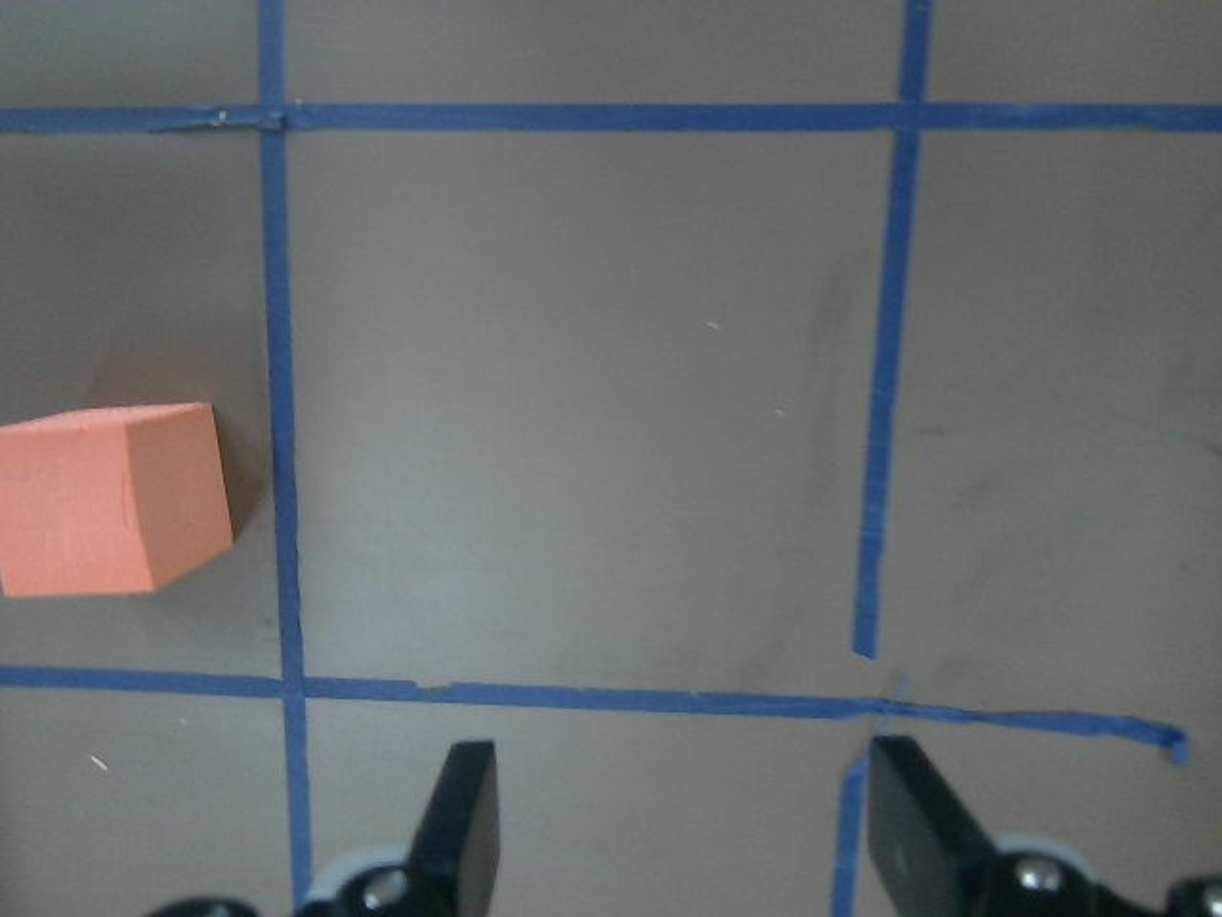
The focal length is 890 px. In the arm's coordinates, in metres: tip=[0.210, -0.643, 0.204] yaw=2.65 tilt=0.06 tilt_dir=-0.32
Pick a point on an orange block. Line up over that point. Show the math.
Orange block: at (111, 491)
Spot straight below the gripper: (677, 543)
Gap right in the picture ~ -0.199 m
Gap up in the picture ~ 0.035 m
Picture right, in the arm's axes = (cos(yaw), sin(yaw)) = (cos(2.65), sin(2.65)) = (-0.882, 0.472)
Picture up, in the arm's axes = (-sin(yaw), cos(yaw)) = (-0.472, -0.882)
Move = gap right * picture right + gap up * picture up = -0.199 * (-0.882, 0.472) + 0.035 * (-0.472, -0.882) = (0.159, -0.125) m
New position = tip + move = (0.210, -0.643) + (0.159, -0.125) = (0.369, -0.768) m
Length of the move = sqrt(0.159**2 + (-0.125)**2) = 0.202 m
Lined up before moving (within 0.02 m)? 0.202 >= 0.02, so no
